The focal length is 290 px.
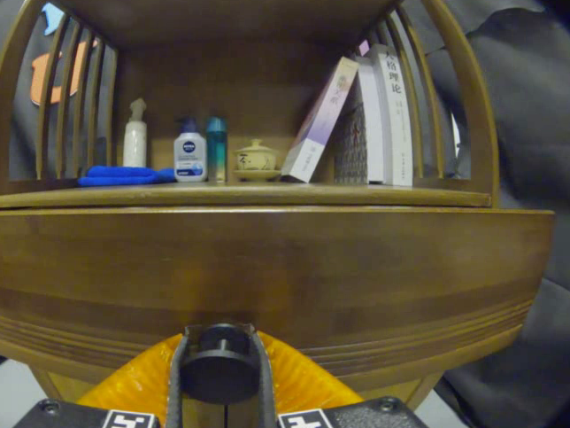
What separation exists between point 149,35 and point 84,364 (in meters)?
0.643

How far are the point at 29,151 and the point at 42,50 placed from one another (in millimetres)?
538

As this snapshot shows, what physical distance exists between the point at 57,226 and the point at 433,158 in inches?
16.88

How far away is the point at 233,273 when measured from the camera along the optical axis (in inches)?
6.33

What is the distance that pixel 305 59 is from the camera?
534 mm

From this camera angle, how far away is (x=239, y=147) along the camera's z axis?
54.1 centimetres

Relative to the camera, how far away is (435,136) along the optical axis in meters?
0.341

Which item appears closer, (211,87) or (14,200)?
(14,200)

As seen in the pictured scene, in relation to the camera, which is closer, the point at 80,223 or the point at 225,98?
the point at 80,223

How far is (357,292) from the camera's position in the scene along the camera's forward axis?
0.174 metres

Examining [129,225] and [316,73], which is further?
[316,73]

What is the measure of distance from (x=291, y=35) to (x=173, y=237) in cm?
58.0

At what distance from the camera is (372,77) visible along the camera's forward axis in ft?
1.320

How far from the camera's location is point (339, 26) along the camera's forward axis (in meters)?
0.446

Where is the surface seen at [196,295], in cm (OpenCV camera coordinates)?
(-5.2, 5.7, 15.9)

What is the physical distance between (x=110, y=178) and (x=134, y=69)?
0.337 m

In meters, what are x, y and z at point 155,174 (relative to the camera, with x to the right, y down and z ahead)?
(-0.191, -0.071, 0.392)

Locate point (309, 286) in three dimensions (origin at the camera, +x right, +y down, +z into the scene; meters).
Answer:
(0.016, 0.050, 0.168)

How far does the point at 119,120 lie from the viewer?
1.629 feet

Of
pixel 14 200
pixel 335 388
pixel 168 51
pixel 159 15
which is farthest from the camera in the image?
pixel 168 51

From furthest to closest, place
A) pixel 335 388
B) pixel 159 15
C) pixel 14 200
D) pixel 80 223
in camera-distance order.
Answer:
pixel 159 15 → pixel 14 200 → pixel 80 223 → pixel 335 388

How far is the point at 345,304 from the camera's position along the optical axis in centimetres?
17.4

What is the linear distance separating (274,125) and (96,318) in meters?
0.498
